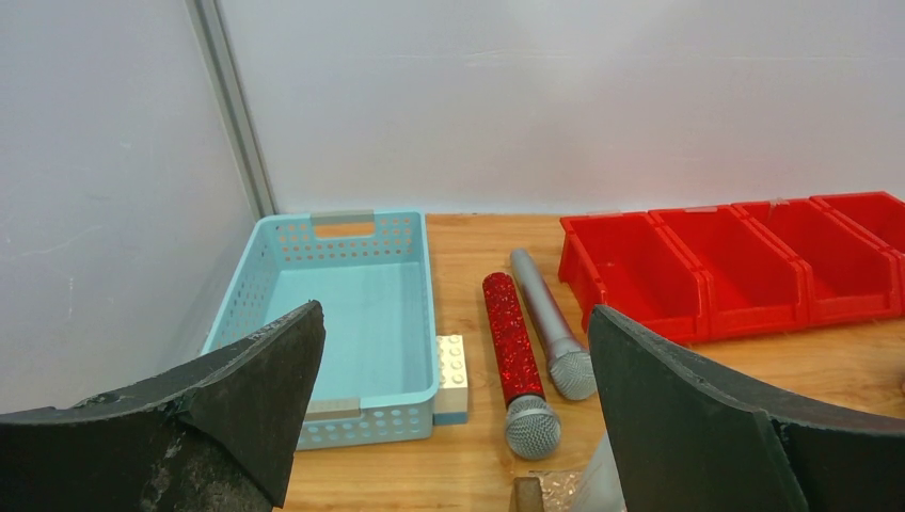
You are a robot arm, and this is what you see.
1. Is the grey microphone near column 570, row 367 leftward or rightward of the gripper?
Right.
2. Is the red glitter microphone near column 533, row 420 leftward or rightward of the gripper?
Right.
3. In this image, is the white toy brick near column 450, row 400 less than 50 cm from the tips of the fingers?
Yes.
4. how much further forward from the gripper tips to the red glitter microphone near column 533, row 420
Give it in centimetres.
6 cm.
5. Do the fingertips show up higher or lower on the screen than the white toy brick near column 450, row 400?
Higher.
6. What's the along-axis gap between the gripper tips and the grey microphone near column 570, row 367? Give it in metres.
0.12 m.
